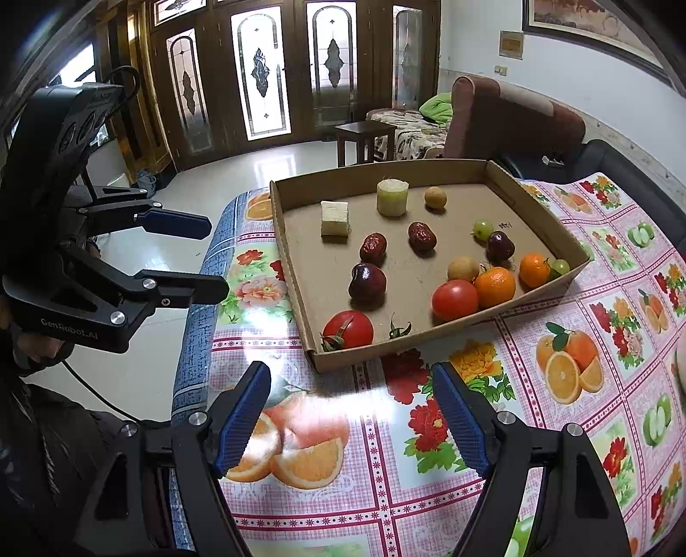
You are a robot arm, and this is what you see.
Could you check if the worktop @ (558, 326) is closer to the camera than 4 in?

No

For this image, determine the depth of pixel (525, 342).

About 18.1 cm

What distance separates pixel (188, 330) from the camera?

About 19.0 cm

